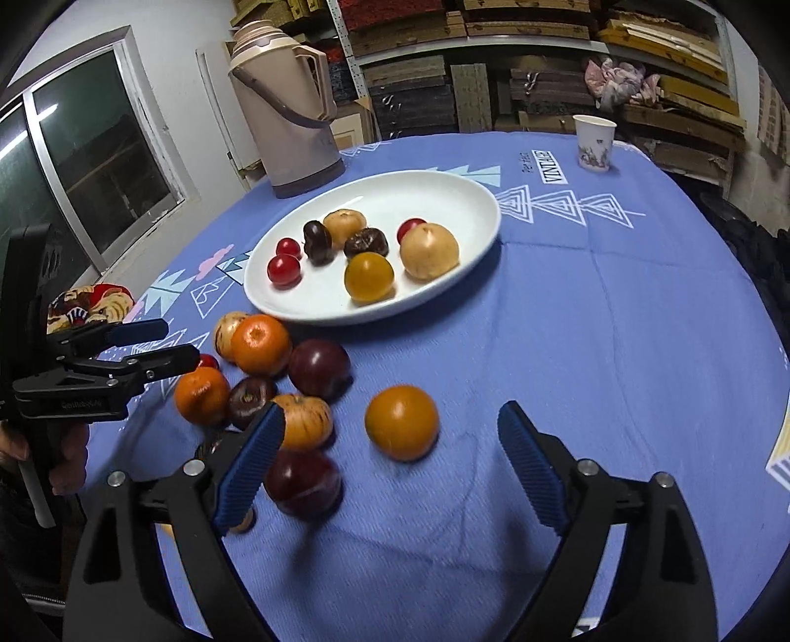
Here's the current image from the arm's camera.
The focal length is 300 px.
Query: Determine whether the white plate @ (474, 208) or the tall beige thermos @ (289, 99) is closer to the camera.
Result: the white plate
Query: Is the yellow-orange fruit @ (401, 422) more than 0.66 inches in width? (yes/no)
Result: yes
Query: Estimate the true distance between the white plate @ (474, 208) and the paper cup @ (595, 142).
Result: 10.7 inches
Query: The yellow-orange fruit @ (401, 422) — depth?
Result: 5.5 inches
